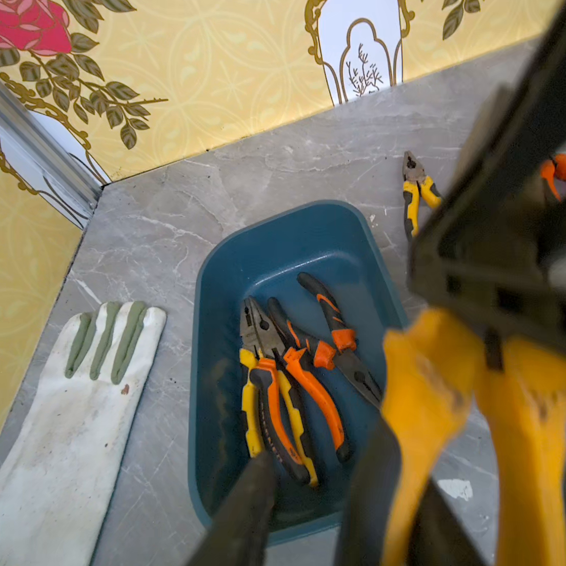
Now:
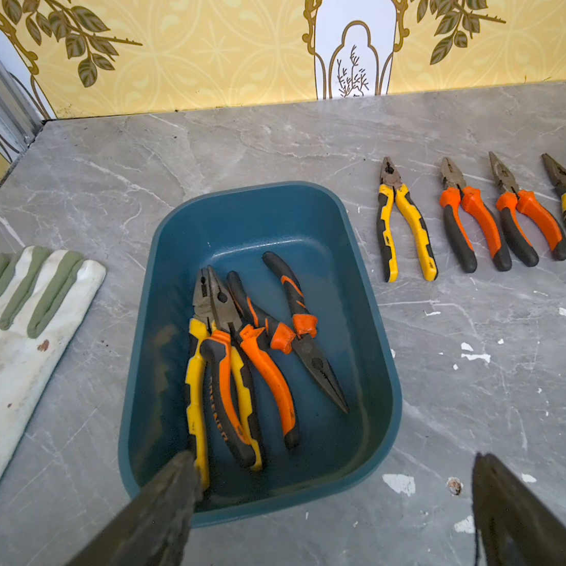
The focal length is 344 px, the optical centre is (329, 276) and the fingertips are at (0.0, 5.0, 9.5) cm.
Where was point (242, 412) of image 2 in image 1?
[294, 432]
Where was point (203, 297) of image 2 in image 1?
[248, 327]
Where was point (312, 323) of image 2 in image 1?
[351, 337]
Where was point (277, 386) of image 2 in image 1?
[323, 403]
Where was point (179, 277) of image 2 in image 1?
[226, 311]
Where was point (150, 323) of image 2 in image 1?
[205, 359]
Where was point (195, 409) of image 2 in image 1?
[253, 434]
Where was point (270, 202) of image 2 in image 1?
[296, 225]
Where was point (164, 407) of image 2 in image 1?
[227, 436]
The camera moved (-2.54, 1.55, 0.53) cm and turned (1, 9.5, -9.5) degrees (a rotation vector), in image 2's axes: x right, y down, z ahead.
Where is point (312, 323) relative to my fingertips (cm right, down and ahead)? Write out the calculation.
Match in image 1: (351, 337)
Lens distortion: small
Without the rotation = (351, 337) rotated by (-1, -9.5, 9.5) degrees = (283, 342)
Parallax in x = 283 - 312 = -29 px
Pixels from centre = 283 - 329 = -46 px
Depth = (focal length * move right - pixels from centre * move ahead) / parallax = (344 * (-2.54) - (-46) * 0.53) / (-29) = (-873.76 - (-24.38)) / (-29) = -849.38 / (-29) = 29.3 cm
Right of the camera: about -1.4 cm
Down from the camera: about 3.8 cm
From the fingertips = (right, down, depth) - fingertips = (-1.4, 3.8, 29.3) - (0.0, 5.0, 9.5) = (-1.4, -1.2, 19.8) cm
Is that point where the fingertips would close? no
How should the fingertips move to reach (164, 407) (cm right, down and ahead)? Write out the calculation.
Match in image 1: (227, 436)
Lens distortion: small
Without the rotation = (227, 436) rotated by (-1, -9.5, 9.5) degrees = (132, 430)
Parallax in x = 132 - 164 = -32 px
Pixels from centre = 132 - 329 = -197 px
Depth = (focal length * move right - pixels from centre * move ahead) / parallax = (344 * (-2.54) - (-197) * 0.53) / (-32) = (-873.76 - (-104.41)) / (-32) = -769.35 / (-32) = 24.0 cm
Right of the camera: about -11.5 cm
Down from the camera: about 8.6 cm
From the fingertips = (right, down, depth) - fingertips = (-11.5, 8.6, 24.0) - (0.0, 5.0, 9.5) = (-11.5, 3.6, 14.5) cm
Is that point where the fingertips would close? no
